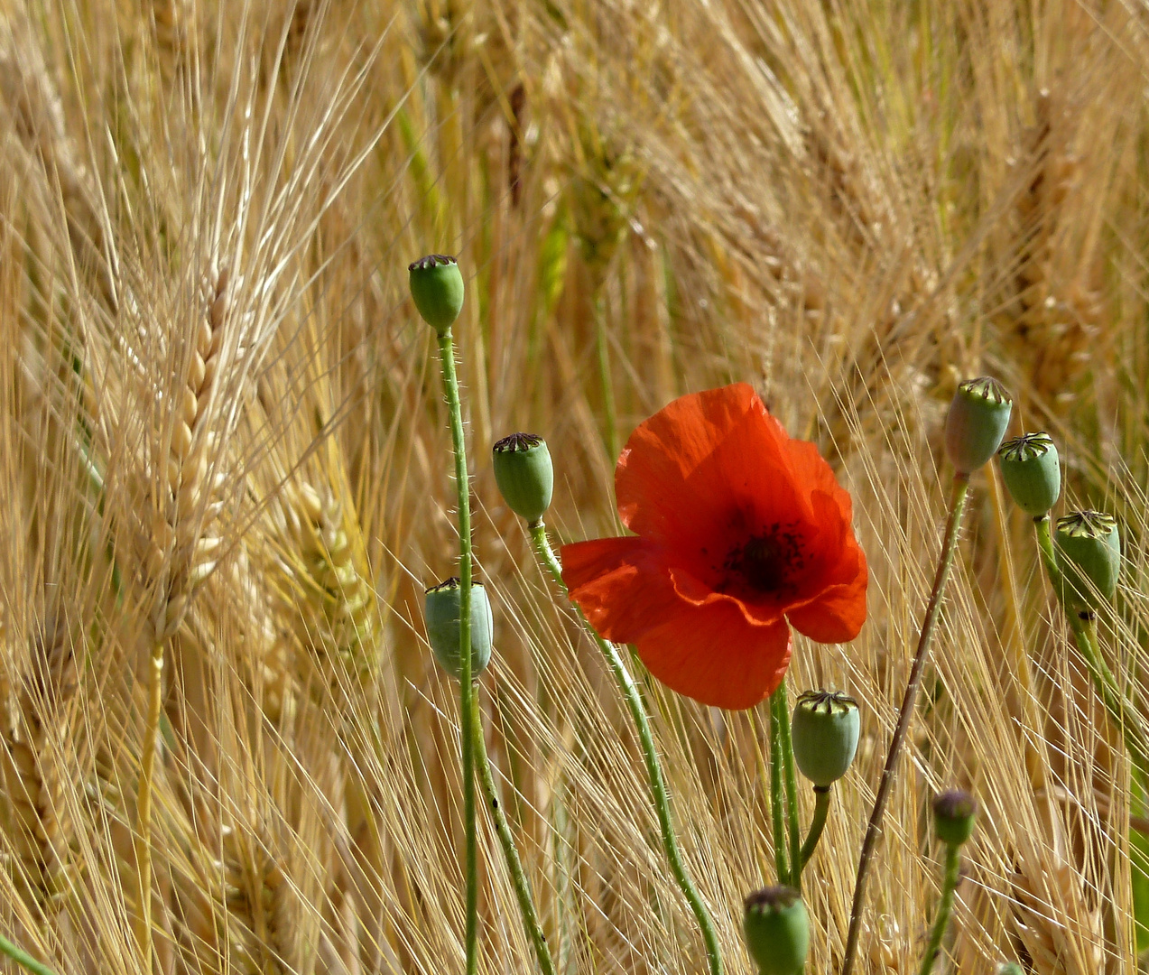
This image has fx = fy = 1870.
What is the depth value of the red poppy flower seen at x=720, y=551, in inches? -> 15.8in.
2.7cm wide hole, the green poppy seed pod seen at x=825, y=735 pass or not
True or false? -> True.
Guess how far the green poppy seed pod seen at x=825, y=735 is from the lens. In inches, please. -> 13.8in.
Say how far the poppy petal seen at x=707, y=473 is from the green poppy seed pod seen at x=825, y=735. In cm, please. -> 6.6cm.
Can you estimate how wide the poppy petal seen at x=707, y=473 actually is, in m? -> 0.037m.
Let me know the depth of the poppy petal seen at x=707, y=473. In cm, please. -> 38.9cm.
